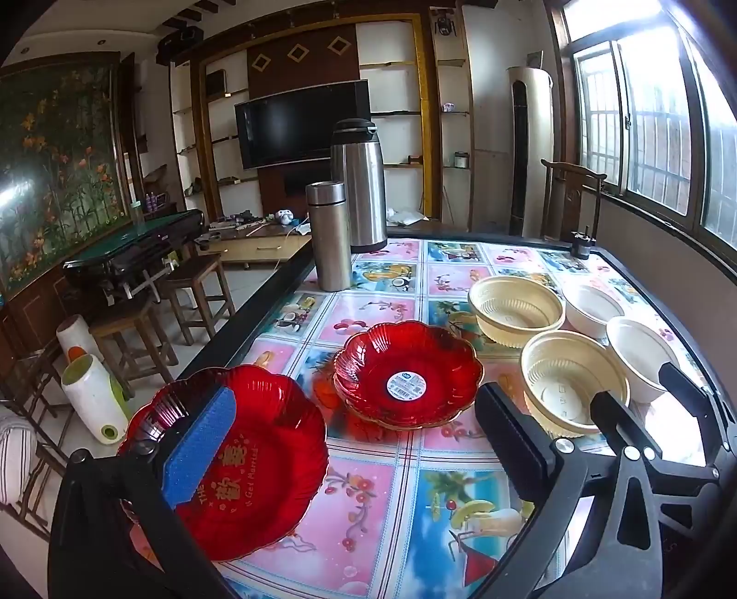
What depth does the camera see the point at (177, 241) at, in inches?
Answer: It's 60.3 inches away.
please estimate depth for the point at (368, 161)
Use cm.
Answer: 55.6 centimetres from the camera.
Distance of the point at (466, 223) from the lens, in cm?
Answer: 223.5 centimetres or so.
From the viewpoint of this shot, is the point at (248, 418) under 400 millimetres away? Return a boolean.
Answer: true
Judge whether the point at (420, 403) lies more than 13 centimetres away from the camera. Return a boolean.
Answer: true
